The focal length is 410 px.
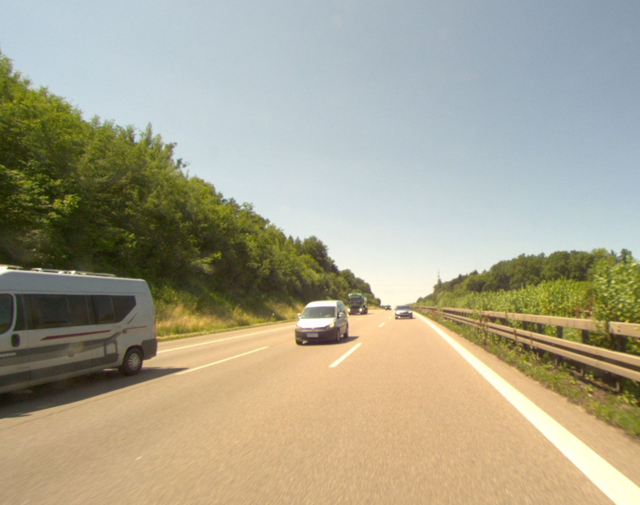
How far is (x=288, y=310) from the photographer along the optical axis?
5866 cm

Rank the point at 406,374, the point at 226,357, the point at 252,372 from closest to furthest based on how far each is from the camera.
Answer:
the point at 406,374
the point at 252,372
the point at 226,357

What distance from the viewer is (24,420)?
7.53 meters

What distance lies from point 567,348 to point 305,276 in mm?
74519

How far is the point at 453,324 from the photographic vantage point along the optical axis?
2357 cm

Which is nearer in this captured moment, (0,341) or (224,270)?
(0,341)

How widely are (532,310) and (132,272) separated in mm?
31798

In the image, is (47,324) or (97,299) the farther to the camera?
(97,299)

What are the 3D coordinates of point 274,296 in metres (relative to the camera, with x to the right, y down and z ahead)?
(-6.12, 7.01, 64.90)

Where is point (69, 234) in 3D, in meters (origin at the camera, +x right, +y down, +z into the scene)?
(-16.55, -0.88, 32.93)

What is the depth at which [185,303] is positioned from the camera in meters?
35.8

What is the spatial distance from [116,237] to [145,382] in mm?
25675

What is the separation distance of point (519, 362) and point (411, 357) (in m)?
3.53

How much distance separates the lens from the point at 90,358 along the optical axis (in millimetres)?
9687

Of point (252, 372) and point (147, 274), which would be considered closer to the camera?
point (252, 372)

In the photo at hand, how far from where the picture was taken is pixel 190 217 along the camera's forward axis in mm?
49341

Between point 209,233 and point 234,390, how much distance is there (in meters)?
39.7

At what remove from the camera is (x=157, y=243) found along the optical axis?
130 ft

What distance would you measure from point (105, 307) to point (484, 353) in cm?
994

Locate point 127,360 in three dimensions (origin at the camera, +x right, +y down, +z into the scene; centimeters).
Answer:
(-444, 269, 1075)

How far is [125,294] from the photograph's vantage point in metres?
11.2

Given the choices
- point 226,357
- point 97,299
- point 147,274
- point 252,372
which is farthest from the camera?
point 147,274

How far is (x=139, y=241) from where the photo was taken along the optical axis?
36.2 metres
